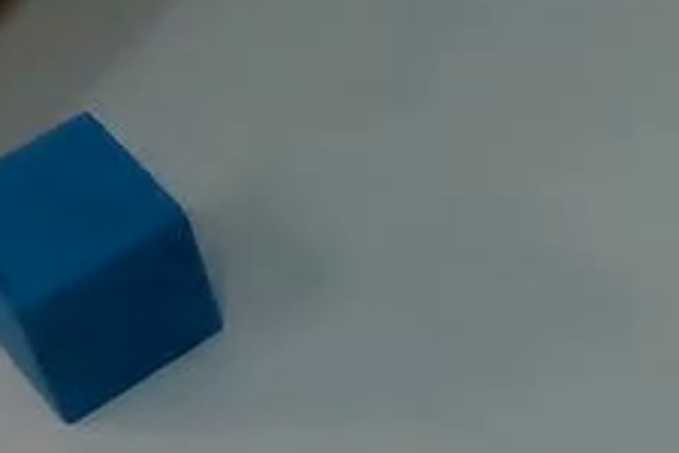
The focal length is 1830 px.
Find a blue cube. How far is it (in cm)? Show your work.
Position in the image: (76, 267)
Edge pixels: (13, 152), (150, 376)
Size in the image = √((150 - 13)² + (376 - 152)²) = 263 px
True size ≈ 6.8 cm
Depth = focal length × true size / size in the image = 1830 × 6.8 / 263 = 47.3 cm
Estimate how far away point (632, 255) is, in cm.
50.7
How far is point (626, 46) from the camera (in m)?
0.561
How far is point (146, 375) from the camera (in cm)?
48.8
